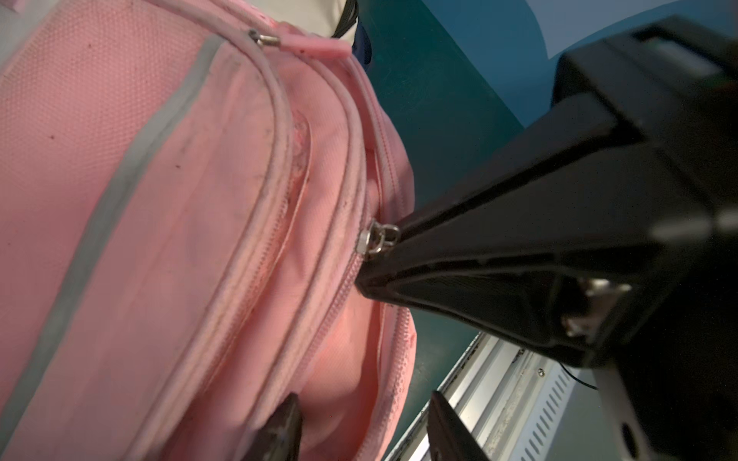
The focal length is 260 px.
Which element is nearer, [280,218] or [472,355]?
[280,218]

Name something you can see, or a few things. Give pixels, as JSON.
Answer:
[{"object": "silver zip slider", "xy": [369, 239]}]

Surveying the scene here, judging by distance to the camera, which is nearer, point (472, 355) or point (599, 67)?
point (599, 67)

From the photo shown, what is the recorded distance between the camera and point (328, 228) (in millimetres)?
95

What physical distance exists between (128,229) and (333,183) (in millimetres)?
68

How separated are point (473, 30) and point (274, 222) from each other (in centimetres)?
63.1

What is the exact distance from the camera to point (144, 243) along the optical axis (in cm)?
8.5

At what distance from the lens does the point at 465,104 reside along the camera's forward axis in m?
0.49

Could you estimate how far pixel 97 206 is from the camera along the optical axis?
0.08m

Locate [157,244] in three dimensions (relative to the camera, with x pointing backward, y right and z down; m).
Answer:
(-0.086, -0.069, 0.001)

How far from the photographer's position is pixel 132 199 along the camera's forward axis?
0.08m

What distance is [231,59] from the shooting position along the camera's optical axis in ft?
0.30

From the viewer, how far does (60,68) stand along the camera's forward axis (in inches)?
3.12

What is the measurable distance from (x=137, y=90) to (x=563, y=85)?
0.431 ft

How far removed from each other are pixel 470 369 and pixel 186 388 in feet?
0.96

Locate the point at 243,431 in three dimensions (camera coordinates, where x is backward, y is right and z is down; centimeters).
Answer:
(-9.1, -4.3, 6.3)

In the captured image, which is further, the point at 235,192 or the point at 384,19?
the point at 384,19

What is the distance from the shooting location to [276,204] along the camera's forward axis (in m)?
0.09
